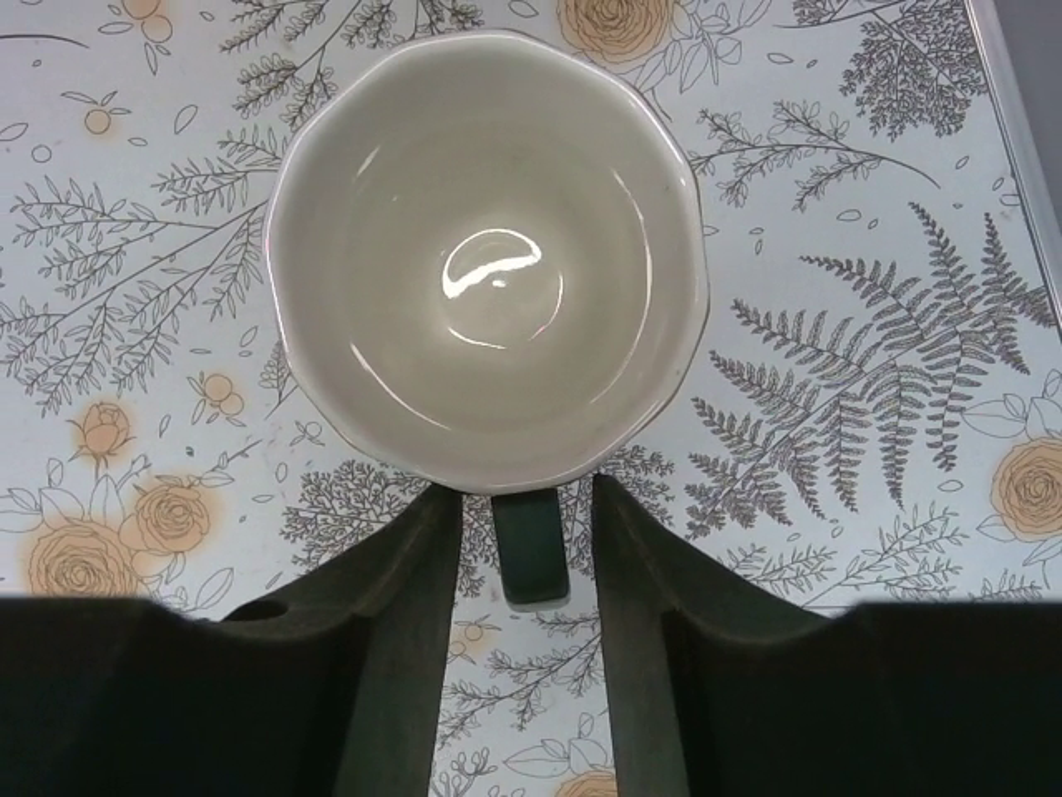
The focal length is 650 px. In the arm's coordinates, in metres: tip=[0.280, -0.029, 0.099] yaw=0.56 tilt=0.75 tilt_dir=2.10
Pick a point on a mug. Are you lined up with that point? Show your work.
Mug: pixel (485, 241)
Spot straight below the gripper: (525, 489)
Error right in the image ≈ -0.008 m
Error up in the image ≈ 0.055 m
Image right, in the arm's axes = (cos(yaw), sin(yaw)) = (cos(0.56), sin(0.56)) = (0.847, 0.531)
Image up, in the arm's axes = (-sin(yaw), cos(yaw)) = (-0.531, 0.847)
Move = error right × image right + error up × image up = -0.008 × (0.847, 0.531) + 0.055 × (-0.531, 0.847) = (-0.036, 0.042) m
New position = tip + move = (0.280, -0.029) + (-0.036, 0.042) = (0.244, 0.013) m
Length of the move = √((-0.036)² + 0.042²) = 0.055 m
Lined up (within 0.02 m)? 0.055 ≥ 0.02, so no
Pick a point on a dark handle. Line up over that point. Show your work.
Dark handle: pixel (528, 530)
Spot straight below the gripper: (525, 489)
Error right in the image ≈ 0.001 m
Error up in the image ≈ -0.006 m
Image right, in the arm's axes = (cos(yaw), sin(yaw)) = (cos(0.56), sin(0.56)) = (0.847, 0.531)
Image up, in the arm's axes = (-sin(yaw), cos(yaw)) = (-0.531, 0.847)
Move = error right × image right + error up × image up = 0.001 × (0.847, 0.531) + (-0.006) × (-0.531, 0.847) = (0.004, -0.005) m
New position = tip + move = (0.280, -0.029) + (0.004, -0.005) = (0.284, -0.034) m
Length of the move = √(0.004² + (-0.005)²) = 0.006 m
Lined up already (within 0.02 m)? 0.006 < 0.02, so yes
